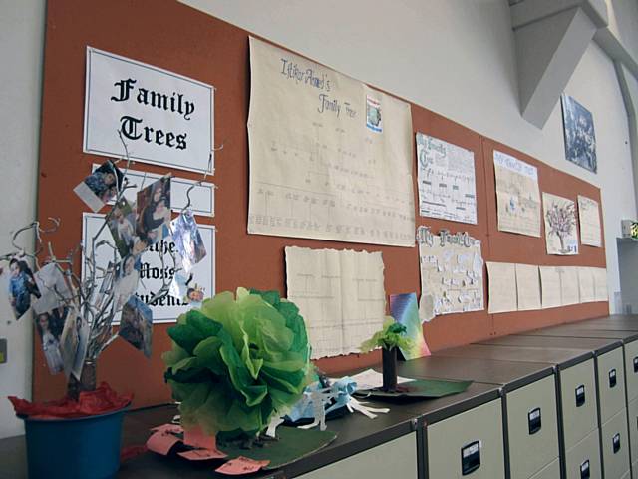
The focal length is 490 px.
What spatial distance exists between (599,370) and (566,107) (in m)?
2.34

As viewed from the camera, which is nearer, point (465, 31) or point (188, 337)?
point (188, 337)

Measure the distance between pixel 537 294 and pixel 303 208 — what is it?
1.87m

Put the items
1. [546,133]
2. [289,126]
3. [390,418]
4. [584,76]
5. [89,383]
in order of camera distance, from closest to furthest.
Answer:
[89,383] → [390,418] → [289,126] → [546,133] → [584,76]

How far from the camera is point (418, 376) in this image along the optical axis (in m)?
1.33

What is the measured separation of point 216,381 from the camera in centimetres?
70

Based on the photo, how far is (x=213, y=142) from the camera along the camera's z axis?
1200 mm

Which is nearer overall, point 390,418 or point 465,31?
point 390,418

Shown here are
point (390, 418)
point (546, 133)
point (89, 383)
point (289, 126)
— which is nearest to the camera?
point (89, 383)

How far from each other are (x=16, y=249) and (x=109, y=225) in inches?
12.7

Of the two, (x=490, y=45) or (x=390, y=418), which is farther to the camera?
(x=490, y=45)

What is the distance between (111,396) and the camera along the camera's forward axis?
0.65m

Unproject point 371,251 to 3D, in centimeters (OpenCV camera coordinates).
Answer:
(18, 4, 165)

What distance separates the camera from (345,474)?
0.75 metres

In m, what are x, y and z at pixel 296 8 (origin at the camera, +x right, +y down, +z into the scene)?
(-0.07, -0.69, 1.47)

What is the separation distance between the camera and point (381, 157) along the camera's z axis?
172cm

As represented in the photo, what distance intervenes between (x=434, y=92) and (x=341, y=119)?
0.70 m

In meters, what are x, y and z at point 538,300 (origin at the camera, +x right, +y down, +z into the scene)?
(1.22, 0.34, 2.74)

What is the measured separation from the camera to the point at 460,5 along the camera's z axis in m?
2.31

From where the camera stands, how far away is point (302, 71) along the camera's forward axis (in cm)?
146

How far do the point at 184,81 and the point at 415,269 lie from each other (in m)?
1.08

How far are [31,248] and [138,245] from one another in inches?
14.0

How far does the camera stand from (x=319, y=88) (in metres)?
1.50
